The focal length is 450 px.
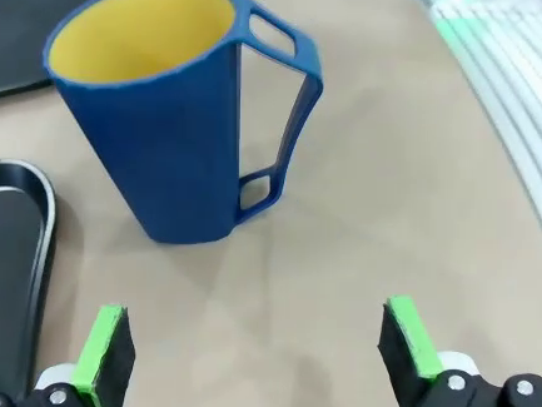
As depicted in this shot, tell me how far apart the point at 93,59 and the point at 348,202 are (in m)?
0.15

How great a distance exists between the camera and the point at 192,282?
22.7 cm

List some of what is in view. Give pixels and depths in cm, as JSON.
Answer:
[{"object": "blue mug", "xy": [162, 129], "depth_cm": 15.9}]

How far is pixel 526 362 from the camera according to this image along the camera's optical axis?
0.619 feet

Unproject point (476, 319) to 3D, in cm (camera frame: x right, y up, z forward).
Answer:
(10.2, -5.8, 20.5)

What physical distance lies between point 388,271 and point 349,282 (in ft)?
0.07

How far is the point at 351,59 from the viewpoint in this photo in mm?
326

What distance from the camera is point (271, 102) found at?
30.1cm

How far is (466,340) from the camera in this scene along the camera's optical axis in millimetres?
200

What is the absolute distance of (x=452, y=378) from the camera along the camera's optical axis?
9.8 centimetres

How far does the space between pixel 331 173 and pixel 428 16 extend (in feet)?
0.67

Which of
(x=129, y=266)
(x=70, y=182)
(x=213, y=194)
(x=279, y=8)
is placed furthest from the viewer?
(x=279, y=8)

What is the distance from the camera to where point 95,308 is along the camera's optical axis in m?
0.22

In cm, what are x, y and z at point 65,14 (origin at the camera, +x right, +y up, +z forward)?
(-20.7, 19.1, 39.9)

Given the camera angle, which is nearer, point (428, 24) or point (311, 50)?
point (311, 50)

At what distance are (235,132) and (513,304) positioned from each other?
6.45 inches

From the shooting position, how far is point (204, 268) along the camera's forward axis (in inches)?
9.10

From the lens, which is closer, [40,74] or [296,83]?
[296,83]
